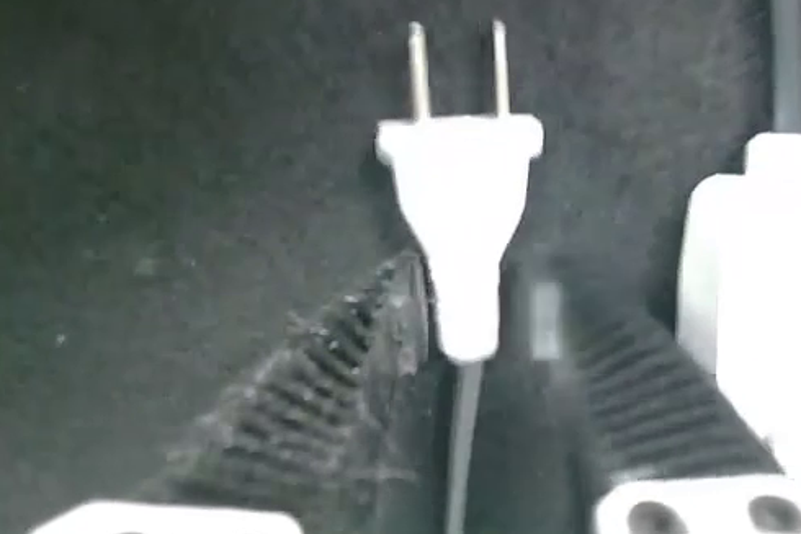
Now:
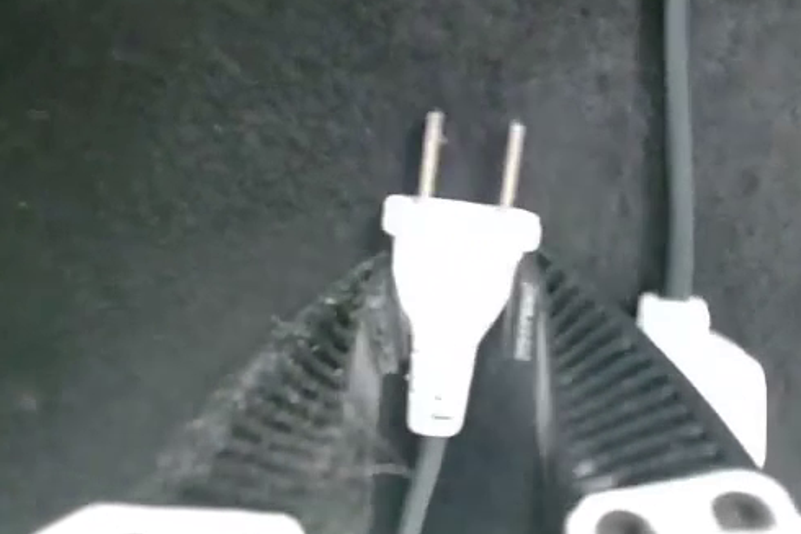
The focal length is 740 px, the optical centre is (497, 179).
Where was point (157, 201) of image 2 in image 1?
[250, 61]
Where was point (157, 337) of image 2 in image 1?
[260, 204]
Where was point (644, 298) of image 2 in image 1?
[752, 142]
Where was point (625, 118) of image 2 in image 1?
out of view
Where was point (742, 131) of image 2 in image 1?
out of view
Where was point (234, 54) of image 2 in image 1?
out of view
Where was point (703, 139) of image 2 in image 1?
out of view
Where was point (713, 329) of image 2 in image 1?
out of view
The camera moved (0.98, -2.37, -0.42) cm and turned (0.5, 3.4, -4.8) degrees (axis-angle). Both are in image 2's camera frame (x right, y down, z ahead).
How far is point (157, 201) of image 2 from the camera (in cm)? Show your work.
Match in image 1: (250, 61)
Lens distortion: small
Corrected for the turn = (250, 61) rotated by (-0.5, -3.4, 4.8) degrees = (211, 43)
Shift in y = 43 − 201 = -158 px
Pixels from centre = 43 − 179 = -136 px
Depth = (focal length × move down − pixels from centre × move ahead) / shift = (740 × (-2.37) − (-136) × (-0.42)) / (-158) = (-1753.8 − 57.12) / (-158) = -1810.92 / (-158) = 11.5 cm
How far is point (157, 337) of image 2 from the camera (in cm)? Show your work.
Match in image 1: (260, 204)
Lens distortion: small
Corrected for the turn = (260, 204) rotated by (-0.5, -3.4, 4.8) degrees = (209, 189)
Shift in y = 189 − 337 = -148 px
Pixels from centre = 189 − 179 = 10 px
Depth = (focal length × move down − pixels from centre × move ahead) / shift = (740 × (-2.37) − 10 × (-0.42)) / (-148) = (-1753.8 − (-4.2)) / (-148) = -1749.6 / (-148) = 11.8 cm
